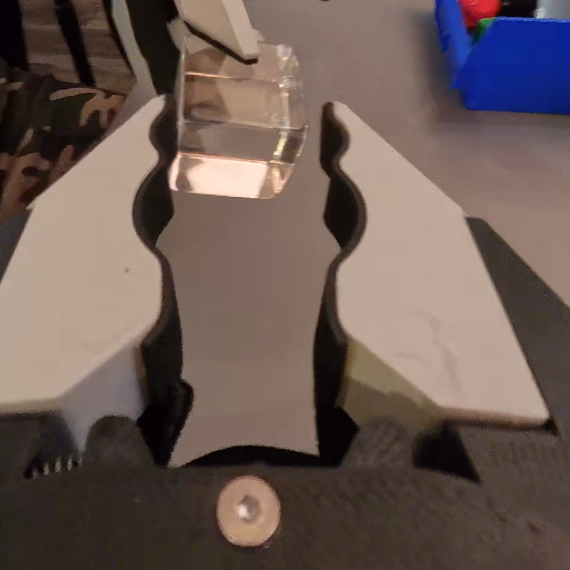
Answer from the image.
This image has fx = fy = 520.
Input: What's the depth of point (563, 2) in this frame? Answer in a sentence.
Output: Measured from the camera, point (563, 2) is 44.0 cm away.
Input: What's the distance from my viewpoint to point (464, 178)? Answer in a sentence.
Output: The depth of point (464, 178) is 42.2 cm.
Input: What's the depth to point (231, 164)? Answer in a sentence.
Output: Along the camera's viewing axis, point (231, 164) is 14.4 cm out.
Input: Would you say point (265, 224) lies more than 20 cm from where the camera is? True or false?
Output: true
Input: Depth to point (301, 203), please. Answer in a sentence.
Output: The image puts point (301, 203) at a depth of 40.6 cm.
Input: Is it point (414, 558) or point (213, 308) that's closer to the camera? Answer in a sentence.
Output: Of point (414, 558) and point (213, 308), the shallower in depth is point (414, 558).
